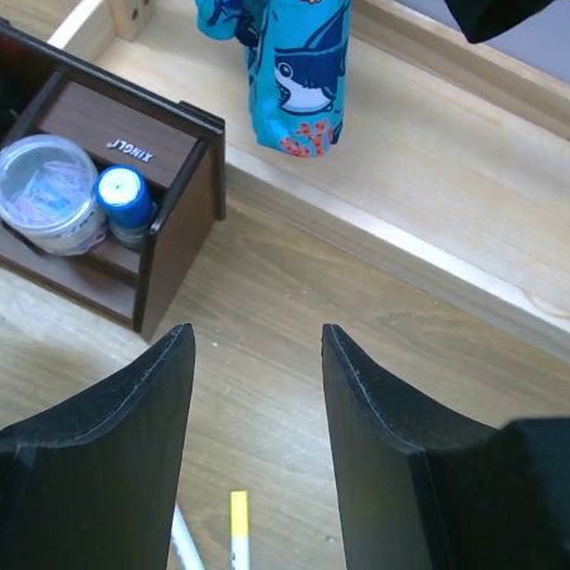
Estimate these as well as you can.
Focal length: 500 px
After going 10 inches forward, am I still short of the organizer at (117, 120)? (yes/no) no
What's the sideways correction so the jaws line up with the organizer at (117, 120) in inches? left by 3.6 inches
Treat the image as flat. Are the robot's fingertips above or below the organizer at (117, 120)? below
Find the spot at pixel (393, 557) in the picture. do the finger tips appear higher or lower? higher
